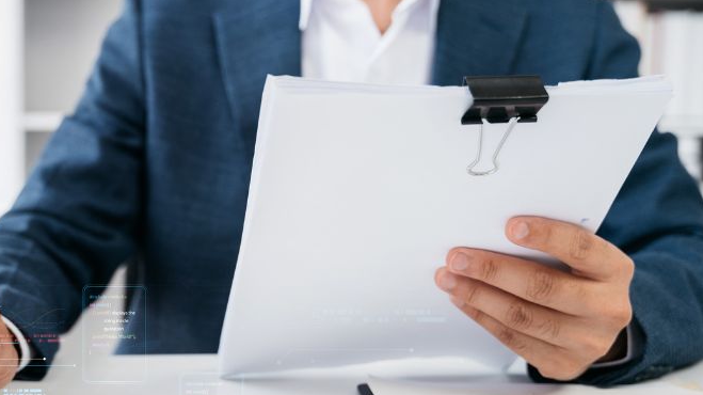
(1) The black binder clip at (501, 109) and the paper document at (405, 212): distance, in centimetres?
Solution: 9.6 cm.
(2) Which is at a greater distance from the camera, the surface at (671, 177) or the black binder clip at (501, 109)?
Solution: The surface at (671, 177).
(3) Depth estimate for the paper document at (405, 212), please. Answer in centimetres.
Solution: 72.4 cm.
